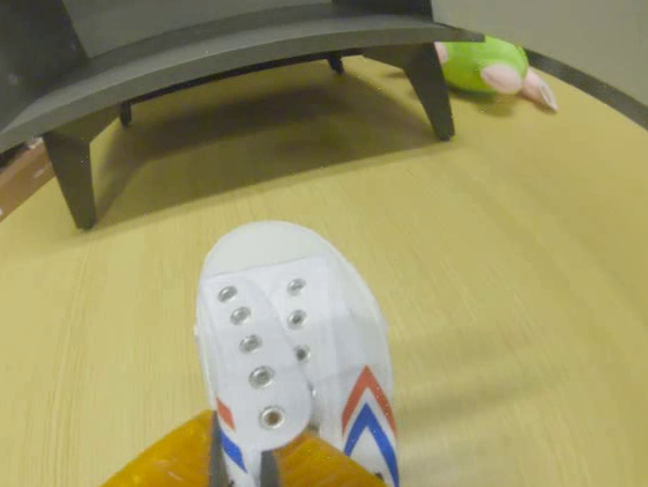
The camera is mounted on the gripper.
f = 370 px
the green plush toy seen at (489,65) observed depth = 12.7 in
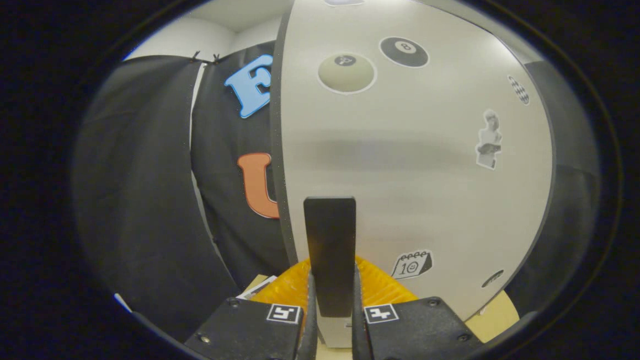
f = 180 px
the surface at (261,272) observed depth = 31.2 in
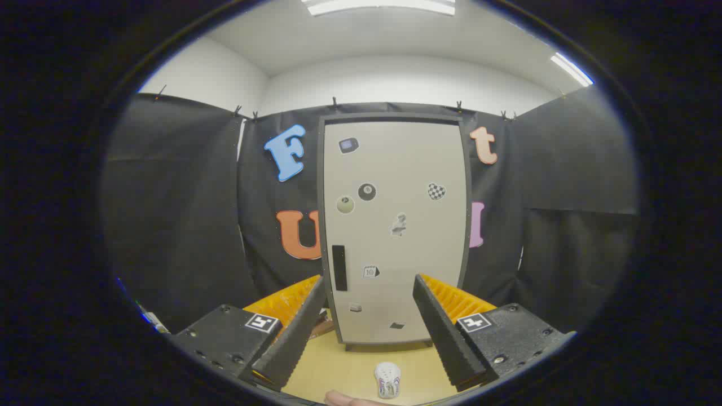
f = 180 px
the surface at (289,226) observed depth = 38.5 in
